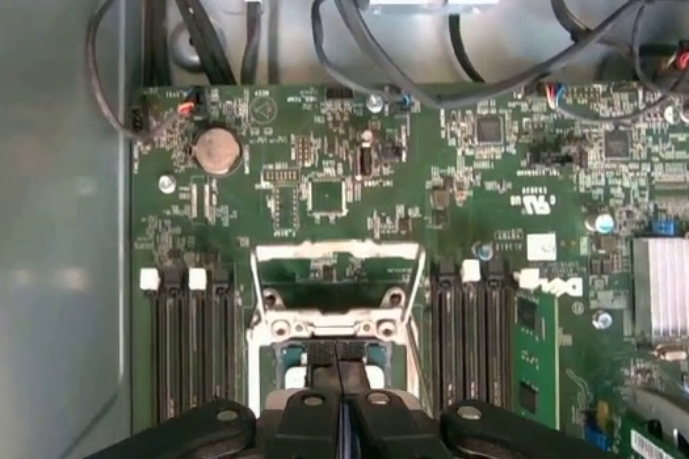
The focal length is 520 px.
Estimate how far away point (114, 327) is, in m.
0.220
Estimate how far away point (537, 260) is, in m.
0.233
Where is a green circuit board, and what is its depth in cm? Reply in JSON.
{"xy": [285, 168], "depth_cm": 23.5}
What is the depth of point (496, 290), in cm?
22.5
